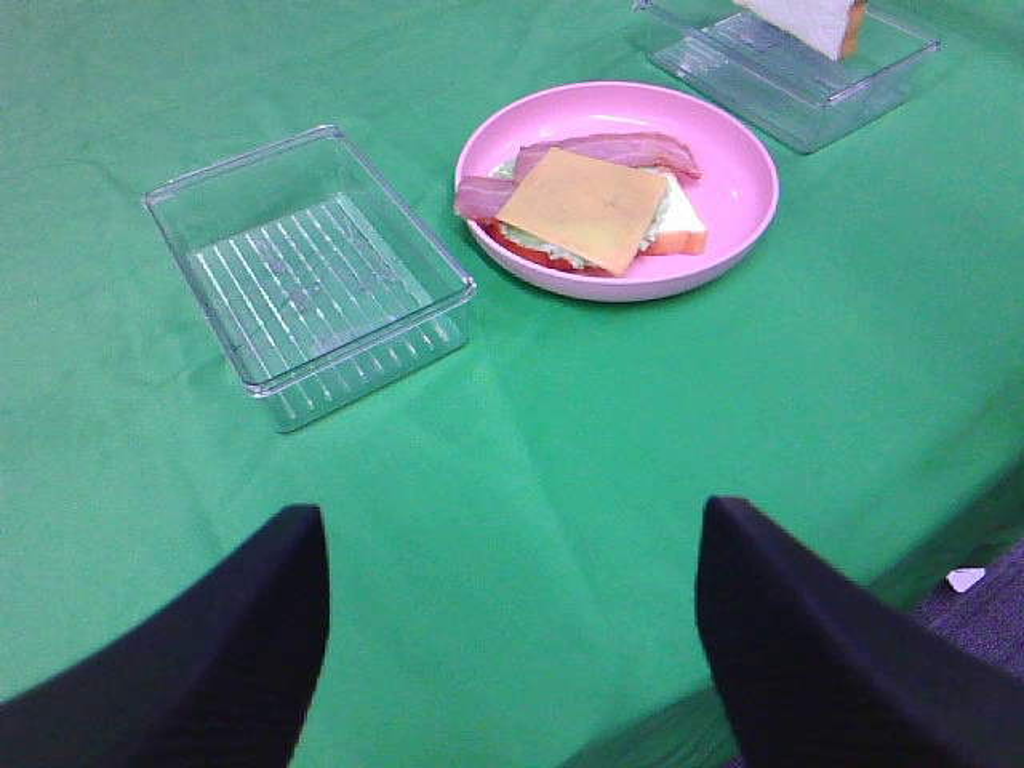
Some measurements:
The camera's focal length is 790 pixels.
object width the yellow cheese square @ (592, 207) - 0.084 m
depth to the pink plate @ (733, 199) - 0.537 m
